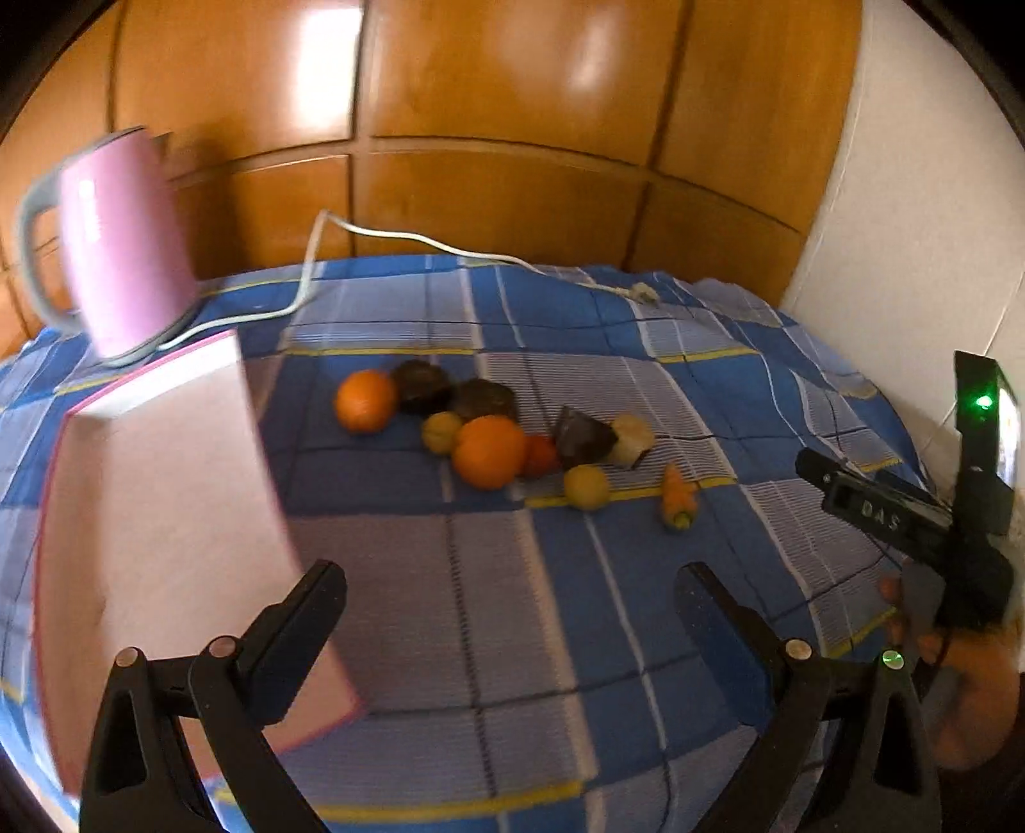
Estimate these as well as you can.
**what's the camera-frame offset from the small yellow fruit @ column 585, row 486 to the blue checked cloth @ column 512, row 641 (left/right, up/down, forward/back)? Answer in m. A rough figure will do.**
left by 0.04 m; down by 0.07 m; back by 0.05 m

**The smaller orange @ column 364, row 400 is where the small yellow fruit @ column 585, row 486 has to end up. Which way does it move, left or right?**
left

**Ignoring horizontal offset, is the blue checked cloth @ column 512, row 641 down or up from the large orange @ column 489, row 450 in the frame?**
down

